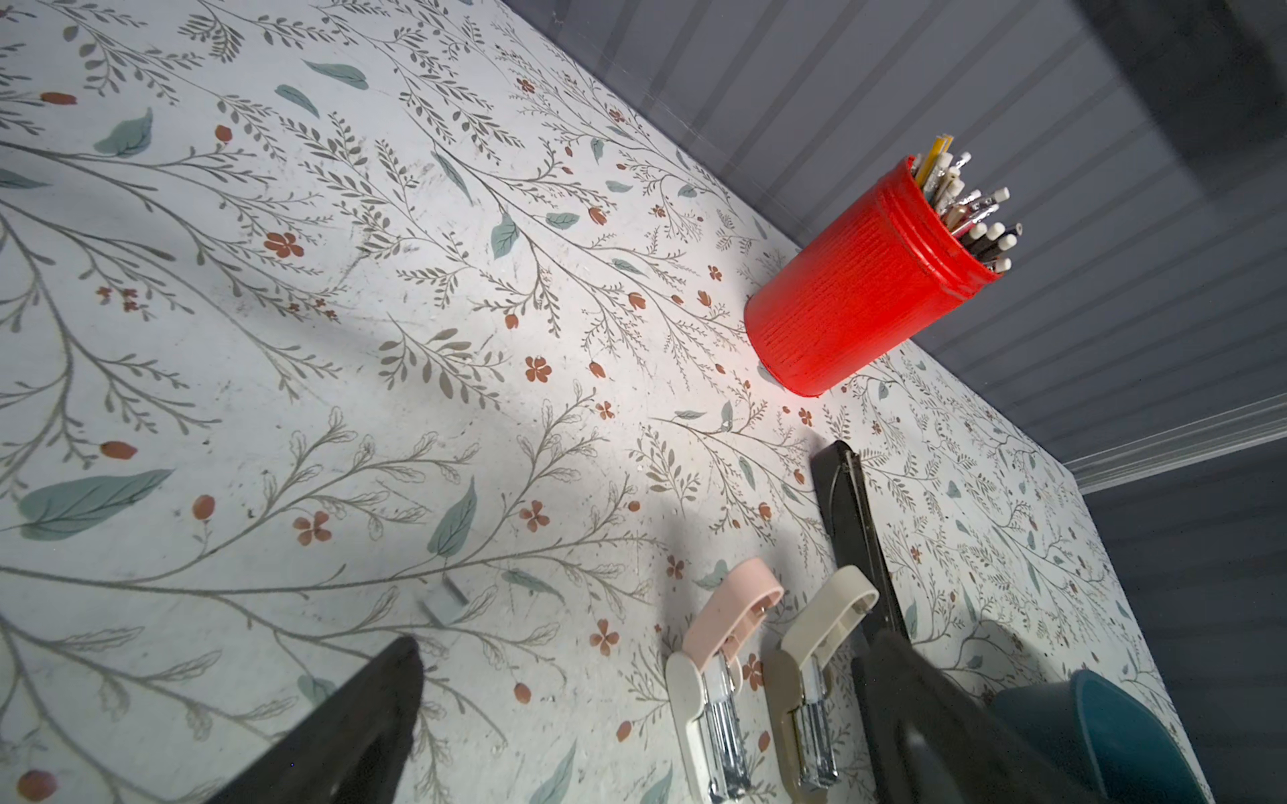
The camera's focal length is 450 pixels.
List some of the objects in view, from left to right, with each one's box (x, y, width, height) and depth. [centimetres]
1. pink and white stapler: [666, 557, 118, 247]; 20.6 cm
2. red pencil cup: [745, 157, 253, 240]; 30.1 cm
3. beige stapler: [763, 565, 116, 239]; 23.5 cm
4. pencil: [934, 171, 30, 45]; 26.3 cm

